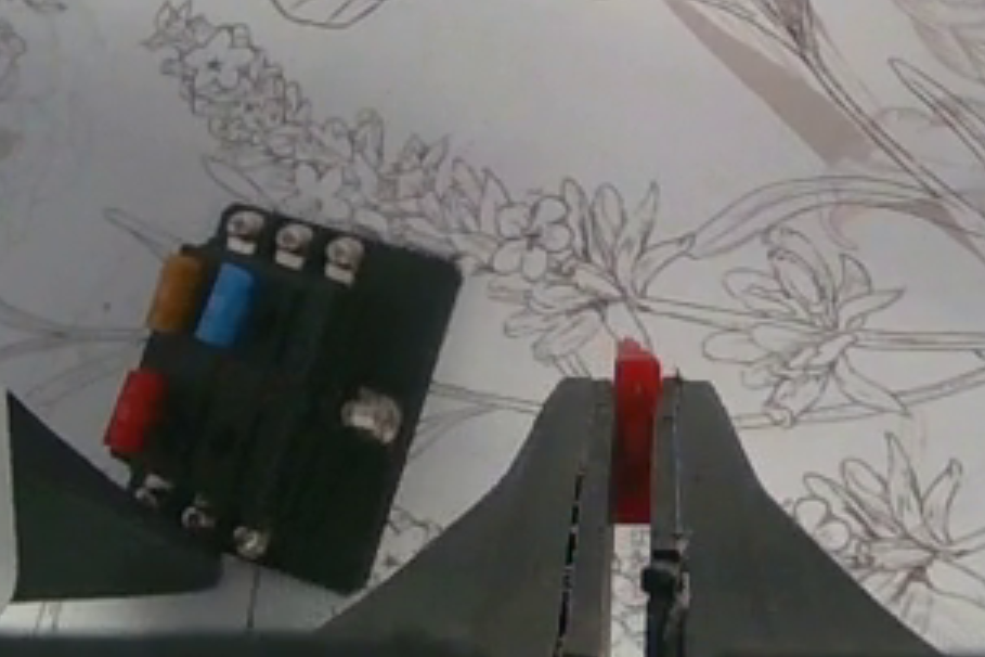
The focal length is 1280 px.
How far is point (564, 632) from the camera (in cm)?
7.9
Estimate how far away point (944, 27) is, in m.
0.305
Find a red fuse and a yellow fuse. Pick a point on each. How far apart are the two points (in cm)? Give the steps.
Red fuse: pixel (141, 395), depth ≈ 30.9 cm
Yellow fuse: pixel (177, 284), depth ≈ 31.4 cm
Gap in the image plane ≈ 2.8 cm
Depth gap = 31.4 − 30.9 = 0.5 cm
Straight-line distance = √(gap in the image plane² + depth gap²) = √(2.8² + 0.5²) = 2.8 cm
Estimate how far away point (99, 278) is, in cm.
35.0
